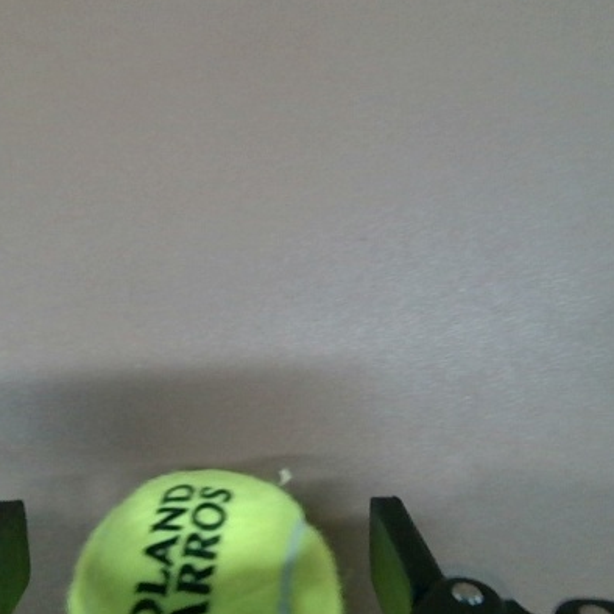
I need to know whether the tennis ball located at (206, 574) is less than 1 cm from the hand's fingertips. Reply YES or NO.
NO.
